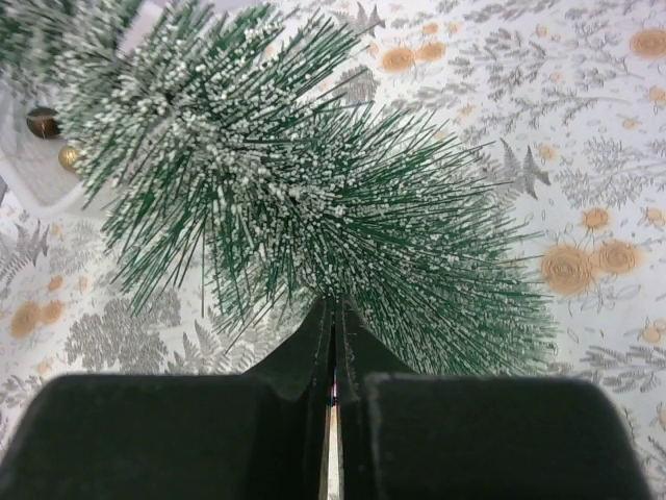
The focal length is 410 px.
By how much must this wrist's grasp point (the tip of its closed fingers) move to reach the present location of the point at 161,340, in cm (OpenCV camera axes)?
(-18.8, 7.3, 28.9)

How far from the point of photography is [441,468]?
0.030 m

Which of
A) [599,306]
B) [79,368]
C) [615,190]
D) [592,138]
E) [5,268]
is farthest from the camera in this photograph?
[5,268]

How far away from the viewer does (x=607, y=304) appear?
0.334 m

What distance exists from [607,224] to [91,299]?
0.557 metres

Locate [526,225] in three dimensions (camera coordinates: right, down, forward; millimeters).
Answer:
(176, -27, 377)

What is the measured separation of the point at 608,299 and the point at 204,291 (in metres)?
0.385

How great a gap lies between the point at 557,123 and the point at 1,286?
2.307ft

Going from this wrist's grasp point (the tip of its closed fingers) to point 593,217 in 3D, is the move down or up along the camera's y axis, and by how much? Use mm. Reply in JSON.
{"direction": "up", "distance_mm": 53}

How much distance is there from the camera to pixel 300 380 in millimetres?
75

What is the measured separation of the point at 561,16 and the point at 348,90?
253 millimetres

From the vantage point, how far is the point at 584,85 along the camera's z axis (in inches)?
16.31

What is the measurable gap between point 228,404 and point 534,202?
0.406 meters

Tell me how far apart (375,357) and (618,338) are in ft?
1.059

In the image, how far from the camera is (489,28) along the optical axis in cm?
47.7

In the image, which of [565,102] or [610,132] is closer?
[610,132]

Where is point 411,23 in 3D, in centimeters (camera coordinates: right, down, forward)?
(9.5, -29.3, 51.4)

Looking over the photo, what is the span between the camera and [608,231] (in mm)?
355

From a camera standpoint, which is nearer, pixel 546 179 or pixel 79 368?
pixel 546 179

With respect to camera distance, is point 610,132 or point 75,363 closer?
point 610,132

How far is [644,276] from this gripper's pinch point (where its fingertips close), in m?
0.317

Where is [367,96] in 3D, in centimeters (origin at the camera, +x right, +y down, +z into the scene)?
(3.7, -18.9, 48.8)

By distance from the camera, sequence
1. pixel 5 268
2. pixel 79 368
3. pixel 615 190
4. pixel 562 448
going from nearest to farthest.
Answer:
pixel 562 448, pixel 615 190, pixel 79 368, pixel 5 268

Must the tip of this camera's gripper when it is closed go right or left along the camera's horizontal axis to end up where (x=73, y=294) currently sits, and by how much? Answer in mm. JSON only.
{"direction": "left", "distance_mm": 323}

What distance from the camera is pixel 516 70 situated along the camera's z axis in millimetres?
444

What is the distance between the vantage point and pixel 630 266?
340 mm

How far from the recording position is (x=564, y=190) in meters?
0.380
